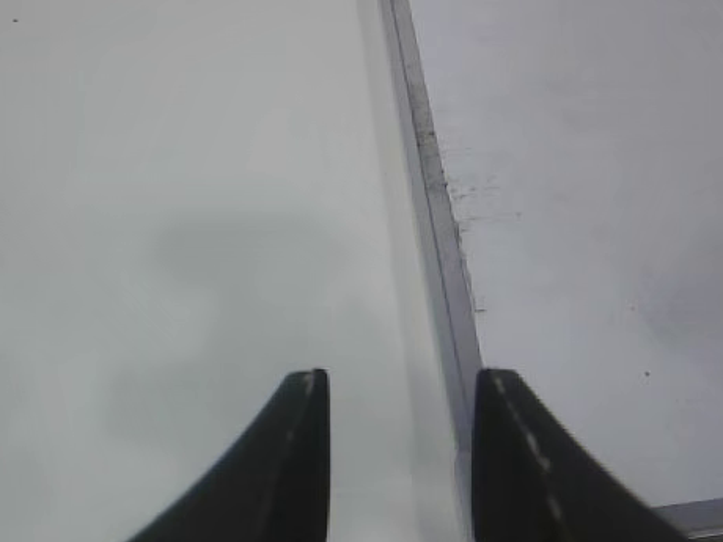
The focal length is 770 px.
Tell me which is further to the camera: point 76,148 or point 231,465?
point 76,148

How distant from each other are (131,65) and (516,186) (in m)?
0.26

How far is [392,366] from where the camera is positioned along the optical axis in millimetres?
353

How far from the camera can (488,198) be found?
39.7 centimetres

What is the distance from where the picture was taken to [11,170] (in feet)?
1.47

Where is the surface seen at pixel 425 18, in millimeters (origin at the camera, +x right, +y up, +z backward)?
(40, 160, -480)

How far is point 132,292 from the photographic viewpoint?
39.1cm

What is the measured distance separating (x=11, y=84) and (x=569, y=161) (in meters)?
0.34

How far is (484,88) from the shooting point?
440mm

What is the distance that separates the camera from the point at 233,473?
0.289 ft

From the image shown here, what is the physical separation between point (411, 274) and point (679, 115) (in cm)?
17.6

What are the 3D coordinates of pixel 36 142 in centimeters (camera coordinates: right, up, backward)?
(-18.9, 7.6, -45.8)

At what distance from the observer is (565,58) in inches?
17.58

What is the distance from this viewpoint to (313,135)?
0.44m

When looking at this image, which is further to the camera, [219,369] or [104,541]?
[219,369]

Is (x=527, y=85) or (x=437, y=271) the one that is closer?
(x=437, y=271)

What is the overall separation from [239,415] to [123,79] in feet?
0.80
